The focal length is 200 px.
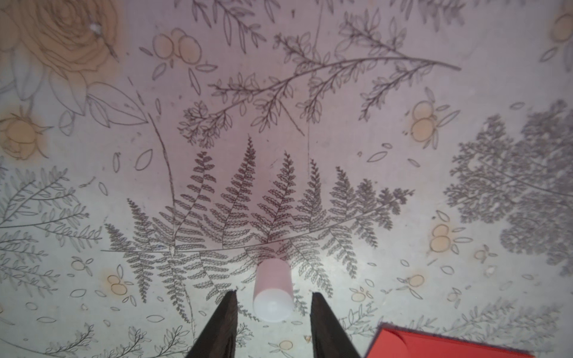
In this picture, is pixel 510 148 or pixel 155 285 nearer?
pixel 510 148

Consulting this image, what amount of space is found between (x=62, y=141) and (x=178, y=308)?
103 mm

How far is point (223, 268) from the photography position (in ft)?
0.373

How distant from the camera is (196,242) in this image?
109 mm

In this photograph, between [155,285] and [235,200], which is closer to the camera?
[235,200]

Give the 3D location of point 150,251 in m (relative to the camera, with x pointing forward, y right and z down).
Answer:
(0.112, -0.072, 0.035)

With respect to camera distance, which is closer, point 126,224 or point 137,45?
point 137,45

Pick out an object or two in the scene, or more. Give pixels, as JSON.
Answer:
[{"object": "small white cap", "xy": [273, 279]}]

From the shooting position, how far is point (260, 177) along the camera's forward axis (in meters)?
0.096

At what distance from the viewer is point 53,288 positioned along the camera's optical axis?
121 mm

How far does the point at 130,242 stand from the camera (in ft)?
0.363

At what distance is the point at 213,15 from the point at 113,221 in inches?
4.13

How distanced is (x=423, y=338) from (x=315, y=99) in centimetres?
15.7

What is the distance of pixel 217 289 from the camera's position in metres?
0.119

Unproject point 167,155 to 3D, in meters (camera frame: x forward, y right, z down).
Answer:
(0.093, -0.052, -0.013)

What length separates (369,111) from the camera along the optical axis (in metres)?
0.088

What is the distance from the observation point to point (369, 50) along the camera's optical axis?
0.080 meters

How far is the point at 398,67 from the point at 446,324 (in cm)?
14.8
